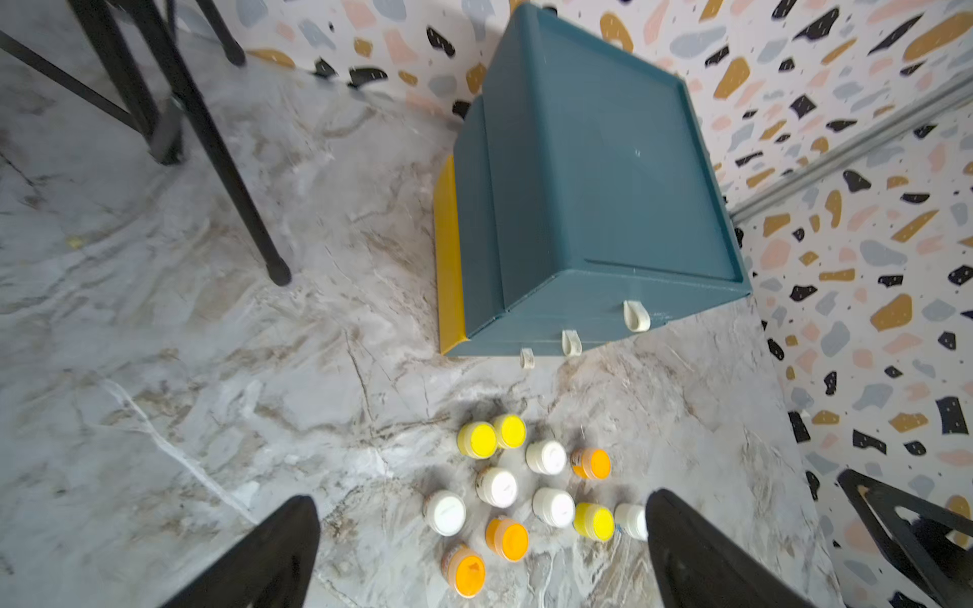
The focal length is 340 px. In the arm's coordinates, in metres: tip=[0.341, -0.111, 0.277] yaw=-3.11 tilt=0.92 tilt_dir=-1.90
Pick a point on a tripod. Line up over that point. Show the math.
Tripod: at (210, 137)
Spot straight below the gripper: (362, 474)
Offset right in the image ~ -0.136 m
Offset up in the image ~ 0.197 m
Image right, in the arm's axes = (cos(yaw), sin(yaw)) = (cos(-3.11), sin(-3.11)) = (-1.000, -0.032)
Image up, in the arm's axes = (-sin(yaw), cos(yaw)) = (0.032, -1.000)
Move = offset right * image right + offset up * image up = -0.136 * (-1.000, -0.032) + 0.197 * (0.032, -1.000) = (0.142, -0.193) m
Target = tip + move = (0.341, -0.111) + (0.142, -0.193) = (0.483, -0.304) m
Distance to move = sqrt(0.142**2 + (-0.193)**2) = 0.240 m
Lined up before moving (within 0.02 m)? 0.240 >= 0.02, so no
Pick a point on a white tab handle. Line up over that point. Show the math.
White tab handle: at (635, 315)
Spot straight below the gripper: (362, 474)
Offset right in the image ~ 0.155 m
Offset up in the image ~ 0.104 m
Image right, in the arm's axes = (cos(yaw), sin(yaw)) = (cos(-3.11), sin(-3.11)) = (-1.000, -0.032)
Image up, in the arm's axes = (-sin(yaw), cos(yaw)) = (0.032, -1.000)
Move = offset right * image right + offset up * image up = 0.155 * (-1.000, -0.032) + 0.104 * (0.032, -1.000) = (-0.152, -0.109) m
Target = tip + move = (0.341, -0.111) + (-0.152, -0.109) = (0.189, -0.220) m
Distance to move = sqrt((-0.152)**2 + (-0.109)**2) = 0.187 m
Lined up before moving (within 0.02 m)? 0.187 >= 0.02, so no
